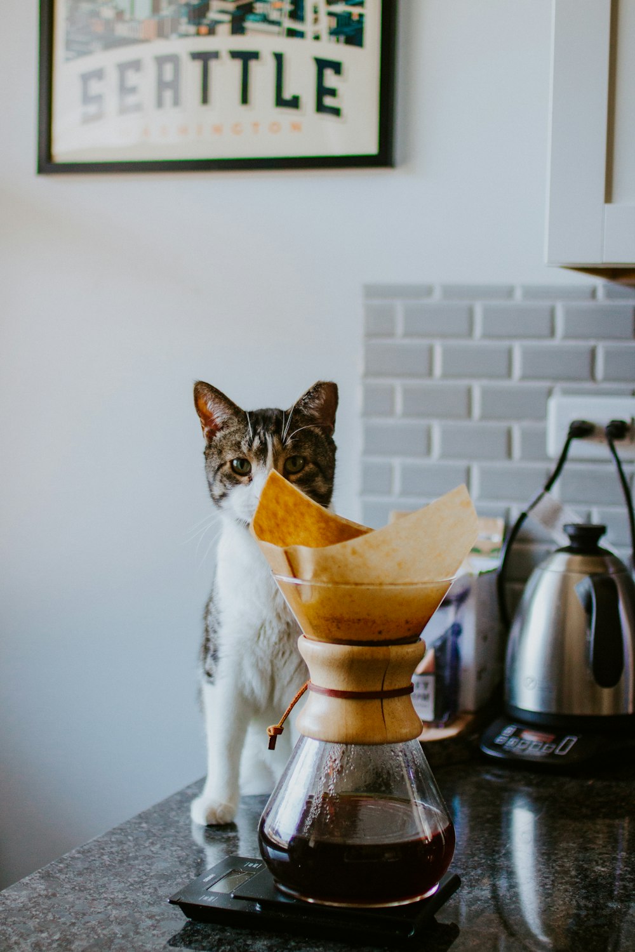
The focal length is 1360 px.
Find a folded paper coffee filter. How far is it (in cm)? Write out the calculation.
Position in the image: (362, 563)
Opposite edges: (263, 553), (455, 570)
Apparent size = sqrt((455 - 263)**2 + (570 - 553)**2) = 193 px
True size ~ 12.5 cm
Depth = focal length * true size / apparent size = 1360 * 12.5 / 193 = 88.1 cm
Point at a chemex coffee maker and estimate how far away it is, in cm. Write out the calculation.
Position in the image: (351, 727)
Opposite edges: (340, 937), (366, 529)
Apparent size = sqrt((366 - 340)**2 + (937 - 529)**2) = 409 px
True size ~ 26.8 cm
Depth = focal length * true size / apparent size = 1360 * 26.8 / 409 = 89.1 cm
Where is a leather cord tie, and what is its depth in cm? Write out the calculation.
Position in the image: (331, 694)
Opposite edges: (267, 728), (413, 685)
Apparent size = sqrt((413 - 267)**2 + (728 - 685)**2) = 152 px
True size ~ 10.2 cm
Depth = focal length * true size / apparent size = 1360 * 10.2 / 152 = 91.3 cm
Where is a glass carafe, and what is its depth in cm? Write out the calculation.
Position in the image: (357, 824)
Opposite edges: (262, 819), (452, 832)
Apparent size = sqrt((452 - 262)**2 + (832 - 819)**2) = 190 px
True size ~ 12.6 cm
Depth = focal length * true size / apparent size = 1360 * 12.6 / 190 = 90.2 cm
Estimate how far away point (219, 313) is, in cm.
177.6
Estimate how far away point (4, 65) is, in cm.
182.6
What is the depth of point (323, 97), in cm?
170.1
